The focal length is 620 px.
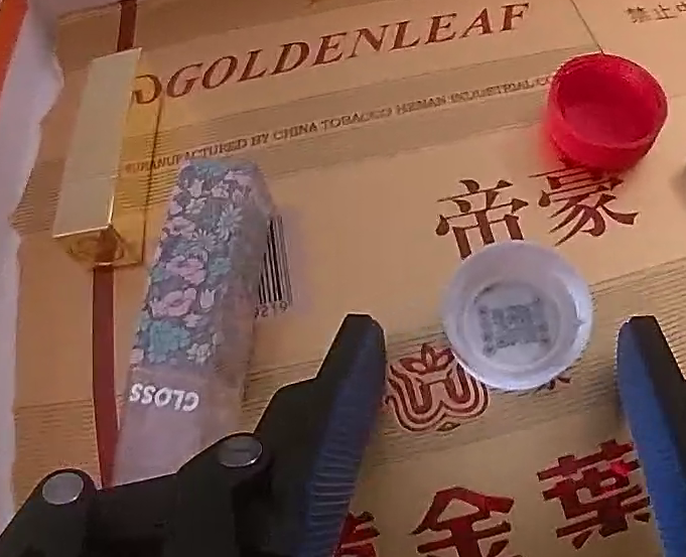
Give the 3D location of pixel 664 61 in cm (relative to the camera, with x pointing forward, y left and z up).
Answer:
(15.6, -9.3, 6.3)

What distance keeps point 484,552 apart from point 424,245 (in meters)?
0.07

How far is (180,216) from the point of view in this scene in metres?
0.14

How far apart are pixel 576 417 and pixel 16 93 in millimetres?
185

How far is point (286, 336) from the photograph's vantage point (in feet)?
0.46

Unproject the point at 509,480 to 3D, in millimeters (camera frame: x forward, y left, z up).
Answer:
(120, -32, -42)

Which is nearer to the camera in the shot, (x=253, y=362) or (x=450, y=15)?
(x=253, y=362)

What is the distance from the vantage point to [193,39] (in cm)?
18.6

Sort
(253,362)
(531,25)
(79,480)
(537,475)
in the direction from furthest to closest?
(531,25) > (253,362) > (537,475) > (79,480)

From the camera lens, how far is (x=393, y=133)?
0.16m

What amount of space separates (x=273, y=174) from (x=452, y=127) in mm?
49

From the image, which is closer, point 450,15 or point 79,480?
point 79,480

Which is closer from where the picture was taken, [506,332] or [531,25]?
[506,332]

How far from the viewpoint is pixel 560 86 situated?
0.14 meters

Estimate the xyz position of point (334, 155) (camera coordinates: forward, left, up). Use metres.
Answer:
(0.159, 0.002, 0.031)

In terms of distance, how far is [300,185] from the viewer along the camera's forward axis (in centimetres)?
15.7

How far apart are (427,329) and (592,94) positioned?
74 millimetres

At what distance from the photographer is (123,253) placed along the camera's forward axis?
0.496 ft

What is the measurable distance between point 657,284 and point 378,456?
0.07m

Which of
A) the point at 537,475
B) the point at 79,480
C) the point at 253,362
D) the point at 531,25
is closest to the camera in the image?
the point at 79,480

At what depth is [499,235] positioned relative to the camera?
0.467 ft

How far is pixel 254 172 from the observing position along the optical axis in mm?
141

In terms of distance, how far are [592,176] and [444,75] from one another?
5.2 centimetres
